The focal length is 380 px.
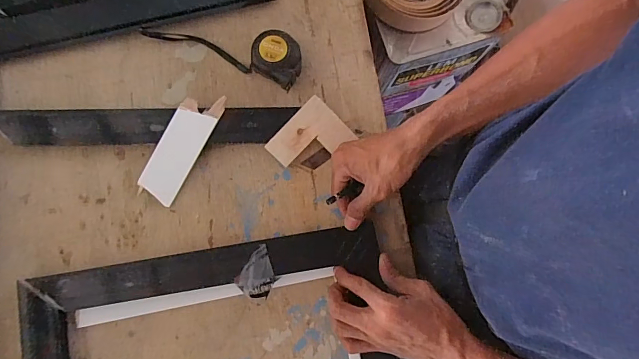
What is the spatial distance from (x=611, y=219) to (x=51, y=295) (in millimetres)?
534

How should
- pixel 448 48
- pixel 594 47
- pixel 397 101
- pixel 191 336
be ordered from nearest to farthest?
pixel 594 47 → pixel 191 336 → pixel 448 48 → pixel 397 101

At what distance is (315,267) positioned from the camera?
1.495 ft

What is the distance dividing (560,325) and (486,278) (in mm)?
77

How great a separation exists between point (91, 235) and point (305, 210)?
0.884 ft

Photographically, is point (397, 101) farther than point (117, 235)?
Yes

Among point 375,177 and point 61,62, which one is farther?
point 61,62

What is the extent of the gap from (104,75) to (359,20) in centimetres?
34.9

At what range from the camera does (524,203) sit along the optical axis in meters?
0.294

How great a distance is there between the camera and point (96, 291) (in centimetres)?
43.7

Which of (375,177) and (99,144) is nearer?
(375,177)

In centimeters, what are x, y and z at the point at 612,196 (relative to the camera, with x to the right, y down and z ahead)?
(17.3, 1.0, 23.1)

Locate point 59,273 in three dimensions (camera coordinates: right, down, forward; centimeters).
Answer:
(-31.6, 11.4, 45.3)

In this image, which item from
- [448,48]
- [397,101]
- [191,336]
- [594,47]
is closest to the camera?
[594,47]

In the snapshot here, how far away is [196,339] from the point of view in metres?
0.454

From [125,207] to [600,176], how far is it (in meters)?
0.484

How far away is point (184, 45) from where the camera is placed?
51.4 centimetres

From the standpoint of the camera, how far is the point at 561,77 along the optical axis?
35.9cm

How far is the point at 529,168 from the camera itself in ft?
1.001

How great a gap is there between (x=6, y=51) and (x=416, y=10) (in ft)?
1.969

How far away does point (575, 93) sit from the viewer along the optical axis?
0.305 m

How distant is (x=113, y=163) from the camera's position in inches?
19.04

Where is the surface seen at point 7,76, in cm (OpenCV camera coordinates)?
(-40.7, -13.4, 48.7)
